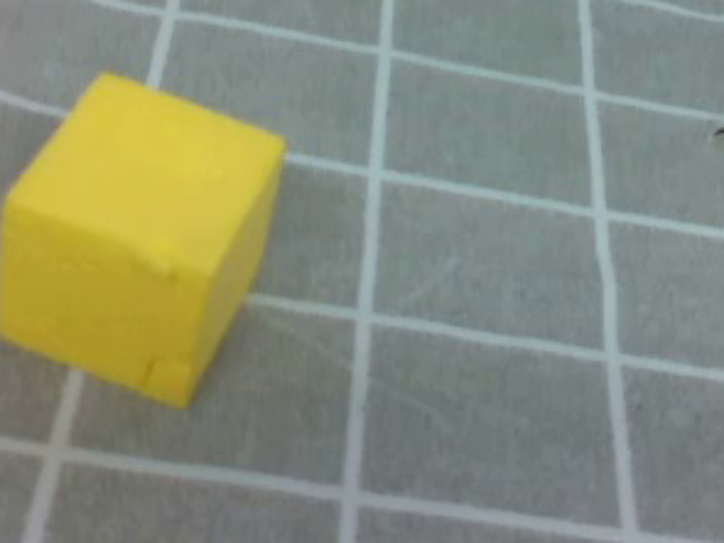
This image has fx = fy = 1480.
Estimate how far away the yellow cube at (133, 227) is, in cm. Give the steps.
Physical size ≈ 4.9 cm
Opposite edges: (81, 367), (182, 100)
Size in pixels = √((182 - 81)² + (367 - 100)²) = 285 px
Distance = focal length × physical size / size in pixels = 1480 × 4.9 / 285 = 25.4 cm
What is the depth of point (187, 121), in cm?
25.7
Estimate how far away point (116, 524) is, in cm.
23.8
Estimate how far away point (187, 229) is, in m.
0.239
